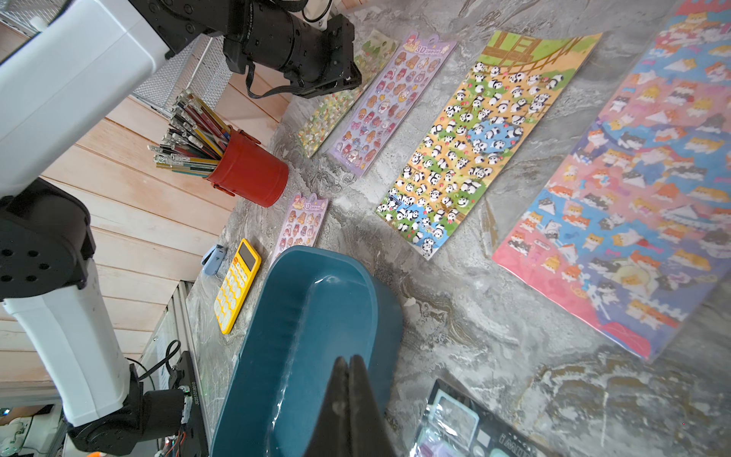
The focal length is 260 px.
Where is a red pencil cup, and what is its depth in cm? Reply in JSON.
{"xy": [249, 173], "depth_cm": 43.2}
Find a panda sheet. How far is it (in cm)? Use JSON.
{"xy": [516, 80], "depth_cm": 24.8}
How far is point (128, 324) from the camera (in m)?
0.660
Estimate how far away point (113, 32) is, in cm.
18.8
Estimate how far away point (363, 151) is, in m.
0.368
